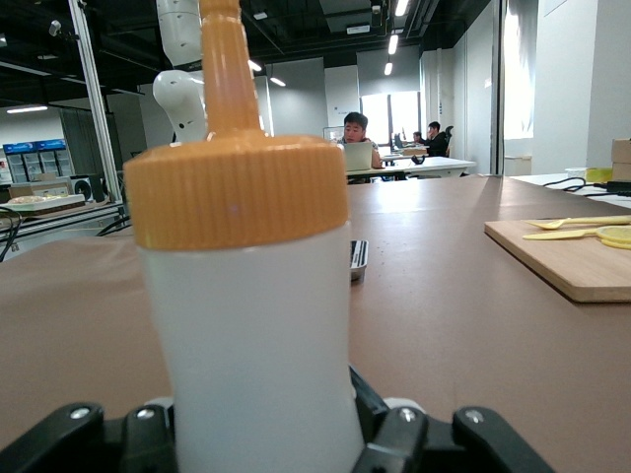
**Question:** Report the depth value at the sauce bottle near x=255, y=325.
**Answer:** 0.079 meters

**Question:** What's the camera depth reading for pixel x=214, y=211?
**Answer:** 0.074 meters

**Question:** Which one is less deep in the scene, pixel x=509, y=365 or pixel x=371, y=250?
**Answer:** Pixel x=509, y=365

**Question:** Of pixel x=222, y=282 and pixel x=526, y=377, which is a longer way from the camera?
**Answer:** Pixel x=526, y=377

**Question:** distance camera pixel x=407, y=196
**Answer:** 1.215 meters

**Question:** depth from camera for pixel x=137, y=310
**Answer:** 0.434 meters

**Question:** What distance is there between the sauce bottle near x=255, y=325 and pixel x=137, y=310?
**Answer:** 0.410 meters

